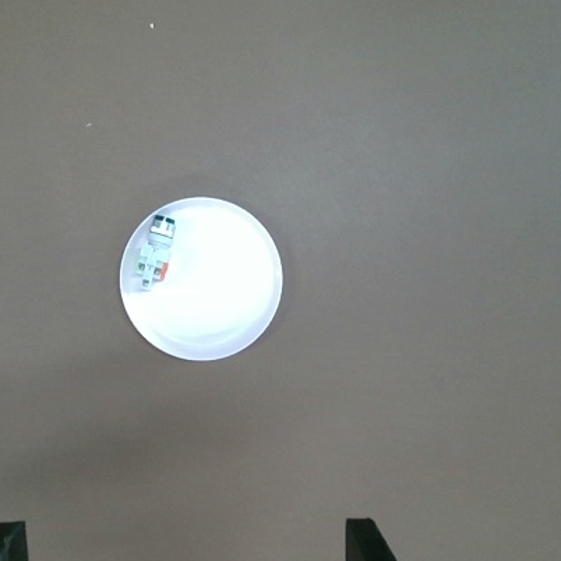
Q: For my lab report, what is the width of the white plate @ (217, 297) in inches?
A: 7.2 inches
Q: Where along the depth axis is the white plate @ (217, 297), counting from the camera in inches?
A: 24.7 inches
